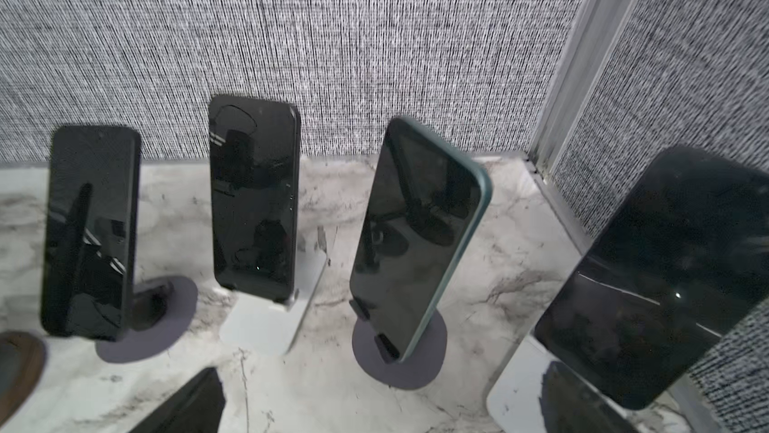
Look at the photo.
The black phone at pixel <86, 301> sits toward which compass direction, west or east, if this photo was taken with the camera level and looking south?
east

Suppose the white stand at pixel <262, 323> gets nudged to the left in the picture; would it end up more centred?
no

